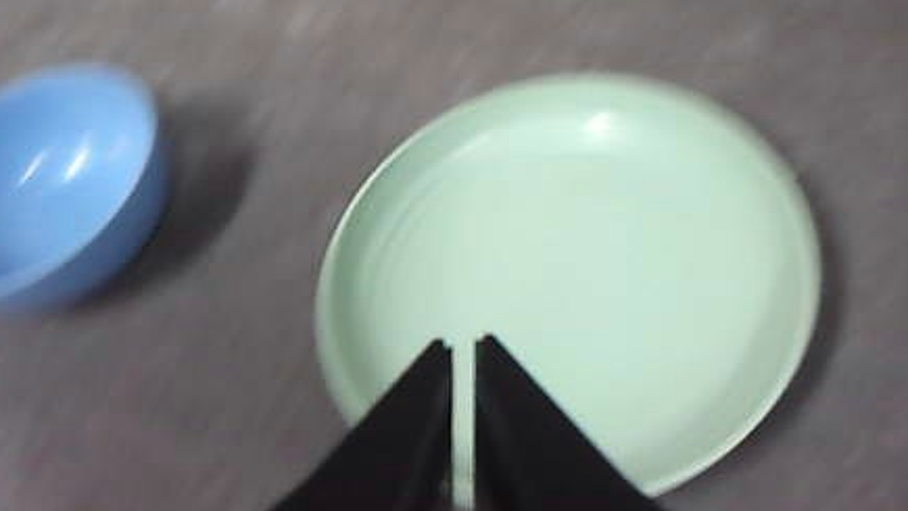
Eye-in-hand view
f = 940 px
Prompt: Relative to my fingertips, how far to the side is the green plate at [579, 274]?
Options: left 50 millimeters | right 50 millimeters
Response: right 50 millimeters

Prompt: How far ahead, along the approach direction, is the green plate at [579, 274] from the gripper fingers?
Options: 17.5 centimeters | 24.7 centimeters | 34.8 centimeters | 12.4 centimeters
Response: 24.7 centimeters

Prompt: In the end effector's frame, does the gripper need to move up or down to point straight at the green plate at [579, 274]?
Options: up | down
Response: down

